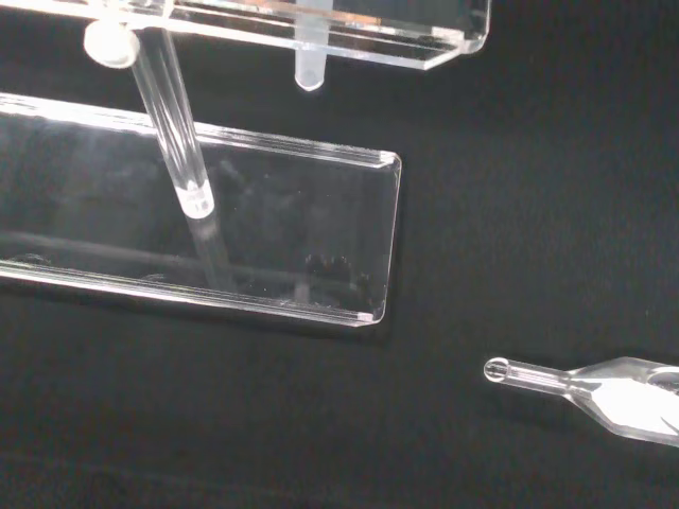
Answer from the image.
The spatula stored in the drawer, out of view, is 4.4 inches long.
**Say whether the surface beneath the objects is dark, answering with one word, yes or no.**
Yes

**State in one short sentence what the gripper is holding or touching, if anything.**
No gripper is visible in the photo, and nothing is seen being held.

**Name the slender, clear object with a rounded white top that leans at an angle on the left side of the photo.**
A capped test tube

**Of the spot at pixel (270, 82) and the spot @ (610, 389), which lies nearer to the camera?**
spot @ (610, 389)

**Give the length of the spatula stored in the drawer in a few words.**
4.4 inches

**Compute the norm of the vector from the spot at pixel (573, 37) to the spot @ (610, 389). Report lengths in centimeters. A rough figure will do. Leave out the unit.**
21

